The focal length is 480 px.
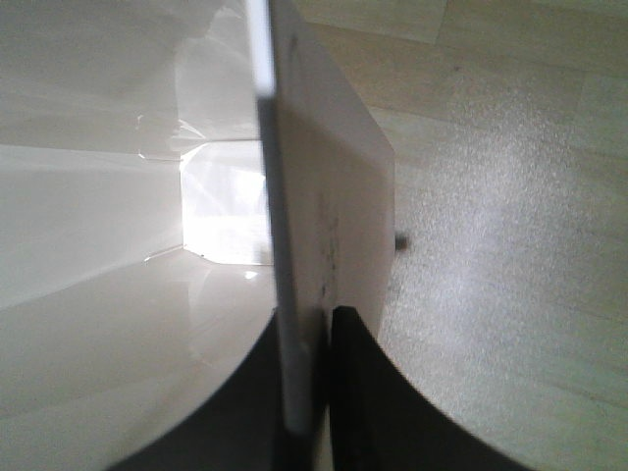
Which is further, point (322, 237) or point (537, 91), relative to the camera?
point (537, 91)

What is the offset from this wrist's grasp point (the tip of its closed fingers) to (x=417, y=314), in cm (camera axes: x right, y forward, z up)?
(16.5, 68.2, -12.6)

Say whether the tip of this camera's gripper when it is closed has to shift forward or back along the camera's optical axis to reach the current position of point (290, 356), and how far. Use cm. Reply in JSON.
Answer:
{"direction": "back", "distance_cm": 3.0}

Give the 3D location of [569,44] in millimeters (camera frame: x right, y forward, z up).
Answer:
(405, 790, 282)

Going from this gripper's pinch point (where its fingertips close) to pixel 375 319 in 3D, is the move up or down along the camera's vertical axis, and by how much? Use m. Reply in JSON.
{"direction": "down", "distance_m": 0.030}

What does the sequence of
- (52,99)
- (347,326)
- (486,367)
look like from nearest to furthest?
(347,326)
(52,99)
(486,367)

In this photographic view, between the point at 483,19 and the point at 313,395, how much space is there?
2.832 feet

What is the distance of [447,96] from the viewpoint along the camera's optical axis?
0.82 m

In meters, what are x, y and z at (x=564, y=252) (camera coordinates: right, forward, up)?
(0.386, 0.767, -0.052)

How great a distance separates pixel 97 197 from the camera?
0.42 metres

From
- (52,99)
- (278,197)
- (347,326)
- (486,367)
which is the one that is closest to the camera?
(278,197)

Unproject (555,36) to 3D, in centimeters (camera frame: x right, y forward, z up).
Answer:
(38.5, 79.5, 29.6)

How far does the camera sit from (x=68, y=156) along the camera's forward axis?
38.8cm

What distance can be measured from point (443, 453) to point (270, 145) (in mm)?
48

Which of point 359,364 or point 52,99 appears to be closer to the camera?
point 359,364

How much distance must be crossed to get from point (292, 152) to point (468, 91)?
803 millimetres

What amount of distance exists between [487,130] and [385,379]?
788 mm

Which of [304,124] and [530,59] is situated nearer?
[304,124]

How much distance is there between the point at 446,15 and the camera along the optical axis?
0.83 m

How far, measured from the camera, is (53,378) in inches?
11.48

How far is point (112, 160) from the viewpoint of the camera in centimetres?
43.9

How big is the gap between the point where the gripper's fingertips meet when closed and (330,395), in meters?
0.03

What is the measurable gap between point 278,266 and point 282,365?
2.0cm

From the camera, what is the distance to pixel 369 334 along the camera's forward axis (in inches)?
3.87

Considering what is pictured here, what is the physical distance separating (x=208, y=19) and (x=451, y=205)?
64.0cm

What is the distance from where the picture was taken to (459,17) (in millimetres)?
829

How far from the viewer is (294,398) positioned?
0.08m
